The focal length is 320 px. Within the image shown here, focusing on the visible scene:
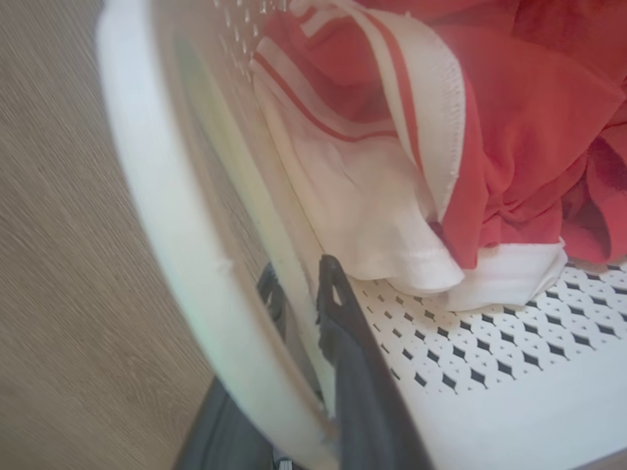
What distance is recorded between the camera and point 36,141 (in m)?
0.242

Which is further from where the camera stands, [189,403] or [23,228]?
[189,403]

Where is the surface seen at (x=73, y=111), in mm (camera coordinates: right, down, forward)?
(-185, -95, 237)

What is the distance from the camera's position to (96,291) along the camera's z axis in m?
0.302

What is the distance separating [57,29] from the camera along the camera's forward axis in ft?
0.704

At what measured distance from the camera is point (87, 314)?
0.311 metres

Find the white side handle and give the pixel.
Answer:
(170, 216)

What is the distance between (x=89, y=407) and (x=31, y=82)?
1.127 feet

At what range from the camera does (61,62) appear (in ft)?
0.732

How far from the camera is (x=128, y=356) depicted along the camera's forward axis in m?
0.338

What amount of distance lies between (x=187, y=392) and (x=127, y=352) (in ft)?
0.280

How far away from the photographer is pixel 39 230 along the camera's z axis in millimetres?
271

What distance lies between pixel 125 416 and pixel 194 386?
0.314ft

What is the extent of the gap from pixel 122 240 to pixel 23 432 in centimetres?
29.8

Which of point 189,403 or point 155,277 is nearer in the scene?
point 155,277

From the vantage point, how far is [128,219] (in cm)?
27.8

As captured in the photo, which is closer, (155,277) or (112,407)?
(155,277)

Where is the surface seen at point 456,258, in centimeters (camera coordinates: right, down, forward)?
(5.9, 1.0, 13.3)
